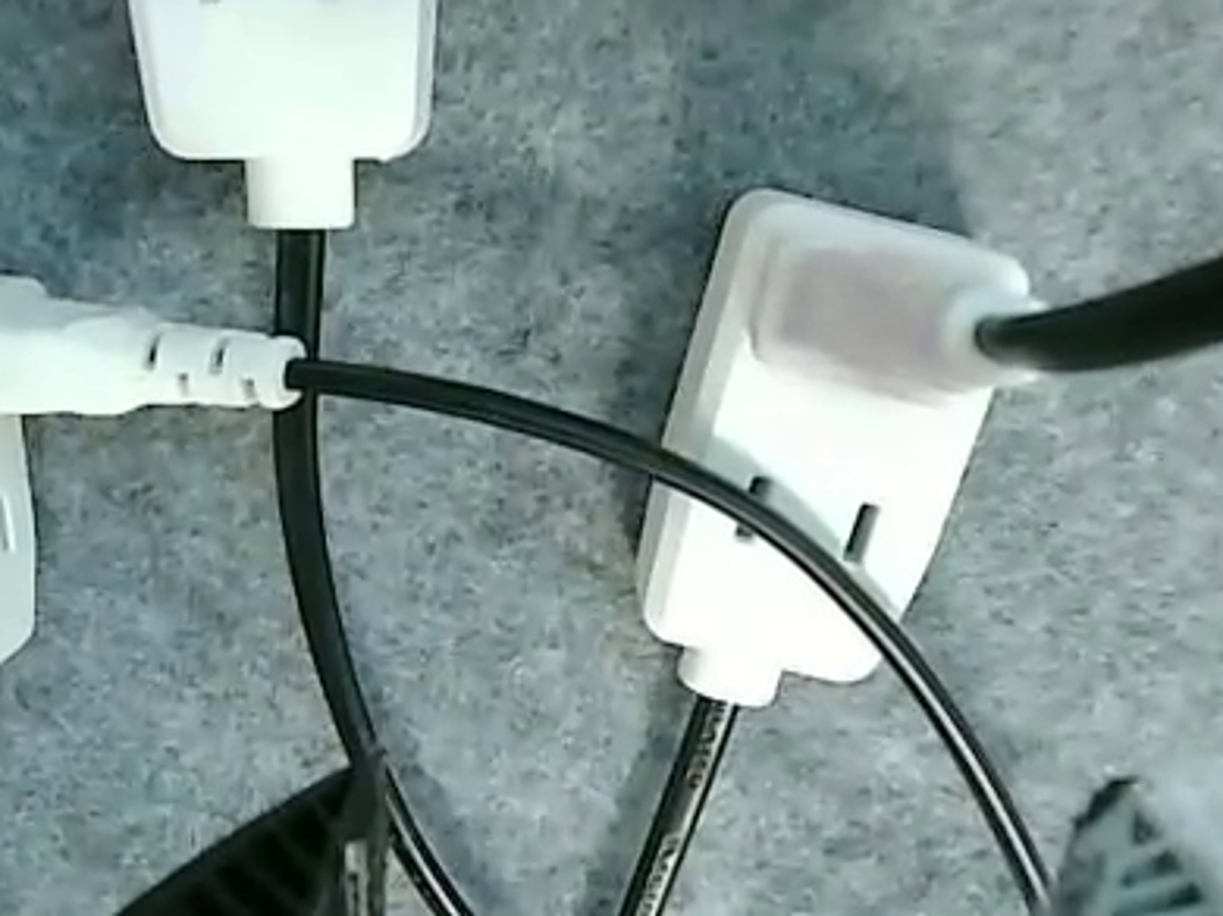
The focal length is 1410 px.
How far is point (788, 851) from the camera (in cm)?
21.7
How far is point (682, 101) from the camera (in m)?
0.193
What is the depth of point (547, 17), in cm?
19.1
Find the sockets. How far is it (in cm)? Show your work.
Position in the image: (271, 4)
Opposite edges: (136, 43), (434, 43)
Size in pixels = 434 - 136 = 298 px
Physical size ~ 3.7 cm
Depth = focal length * physical size / size in pixels = 1410 * 3.7 / 298 = 17.5 cm
